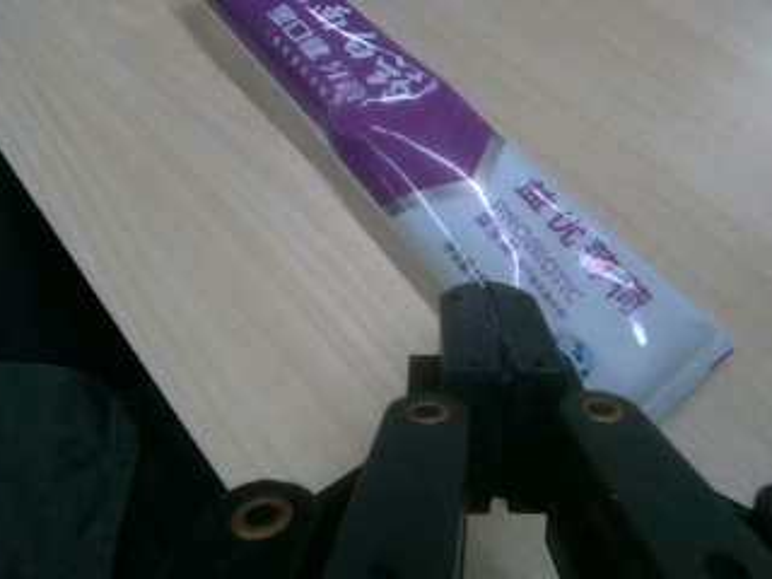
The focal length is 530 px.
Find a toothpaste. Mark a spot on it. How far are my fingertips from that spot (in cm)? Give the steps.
Where the fingertips would meet: pixel (474, 319), depth ≈ 11.2 cm
Toothpaste: pixel (488, 223), depth ≈ 11.6 cm
Forward = object depth − fingertip depth = 11.6 − 11.2 = 0.4 cm
Right of the fingertips ≈ 0.3 cm
Down from the fingertips ≈ -2.1 cm
Total distance = √(forward² + right² + down²) = √(0.4² + 0.3² + (-2.1)²) = 2.2 cm
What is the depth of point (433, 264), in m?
0.118
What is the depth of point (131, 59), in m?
0.167
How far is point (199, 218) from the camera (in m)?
0.137
